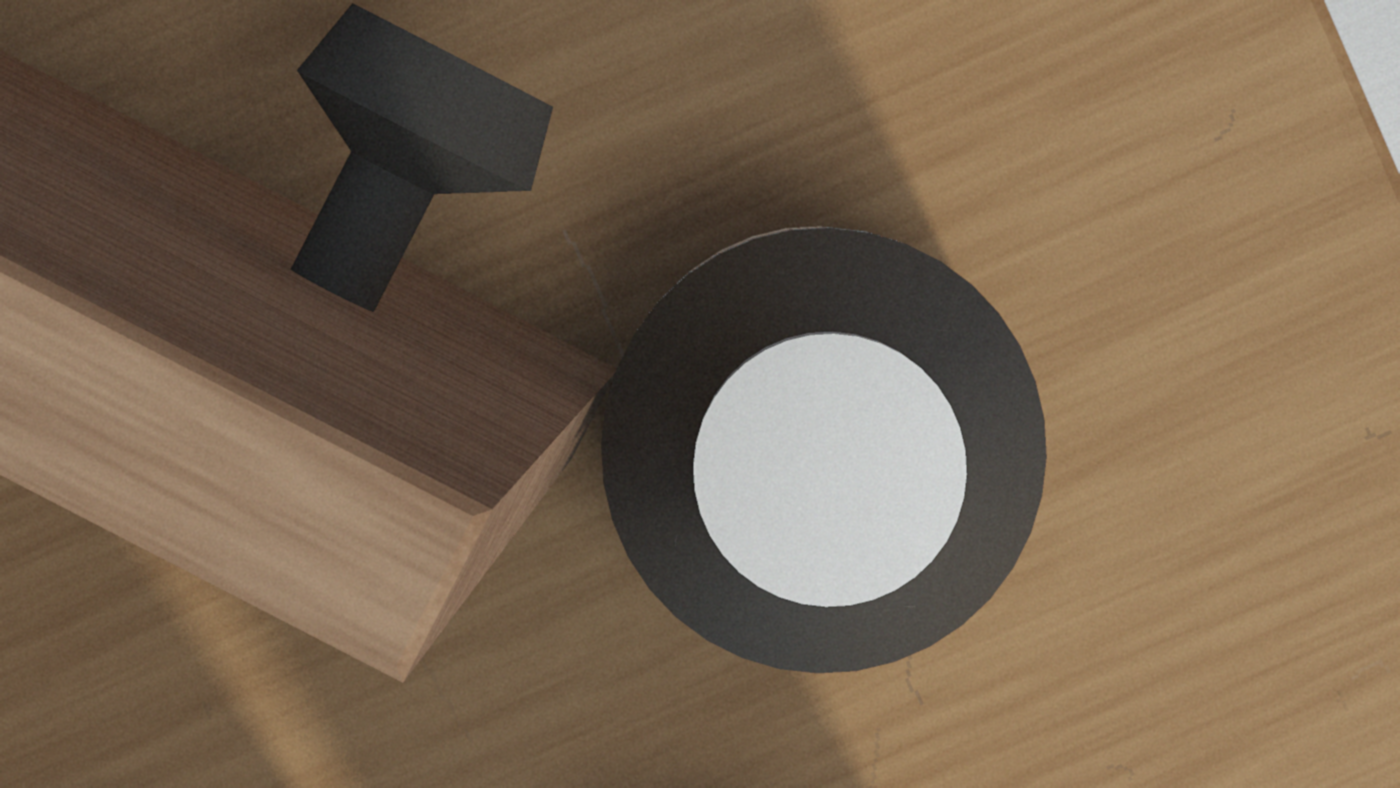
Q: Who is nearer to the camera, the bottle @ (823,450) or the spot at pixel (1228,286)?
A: the bottle @ (823,450)
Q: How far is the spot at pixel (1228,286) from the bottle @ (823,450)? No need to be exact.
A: approx. 175 mm
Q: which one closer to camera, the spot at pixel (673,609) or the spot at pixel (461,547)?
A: the spot at pixel (461,547)
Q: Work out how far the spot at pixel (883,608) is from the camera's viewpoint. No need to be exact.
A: approx. 628 mm
